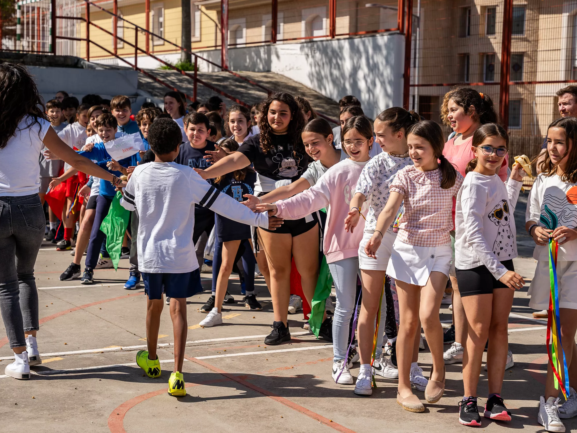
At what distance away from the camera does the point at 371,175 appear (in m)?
4.80

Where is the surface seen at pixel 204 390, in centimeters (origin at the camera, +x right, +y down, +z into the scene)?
(-54, 113, 478)

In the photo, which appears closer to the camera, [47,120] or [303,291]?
[47,120]

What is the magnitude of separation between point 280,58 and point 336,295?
1886 centimetres

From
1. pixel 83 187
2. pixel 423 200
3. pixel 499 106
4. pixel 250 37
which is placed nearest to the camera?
pixel 423 200

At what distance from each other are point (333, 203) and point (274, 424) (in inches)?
62.8

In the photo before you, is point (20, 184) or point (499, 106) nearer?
point (20, 184)

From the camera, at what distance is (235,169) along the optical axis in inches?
233

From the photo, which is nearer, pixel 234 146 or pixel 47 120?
pixel 47 120

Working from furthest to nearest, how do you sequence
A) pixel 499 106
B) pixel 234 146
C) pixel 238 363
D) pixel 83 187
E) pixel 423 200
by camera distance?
pixel 499 106 → pixel 83 187 → pixel 234 146 → pixel 238 363 → pixel 423 200

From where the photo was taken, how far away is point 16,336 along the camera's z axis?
493 centimetres

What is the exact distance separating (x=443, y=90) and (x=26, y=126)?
1331 cm

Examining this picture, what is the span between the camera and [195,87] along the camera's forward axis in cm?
1769

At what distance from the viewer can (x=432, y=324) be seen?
14.5ft

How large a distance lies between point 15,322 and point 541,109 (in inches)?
535

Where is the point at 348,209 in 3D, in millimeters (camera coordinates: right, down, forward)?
(424, -46, 5141)

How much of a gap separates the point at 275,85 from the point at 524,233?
37.8 ft

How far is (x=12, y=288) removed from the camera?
495cm

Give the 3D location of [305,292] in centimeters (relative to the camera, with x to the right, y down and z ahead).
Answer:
(14, 61, 593)

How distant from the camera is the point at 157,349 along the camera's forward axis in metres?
5.67

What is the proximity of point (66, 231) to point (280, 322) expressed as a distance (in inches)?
200

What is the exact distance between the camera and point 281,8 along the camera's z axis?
1034 inches

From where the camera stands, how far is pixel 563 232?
4.26 meters
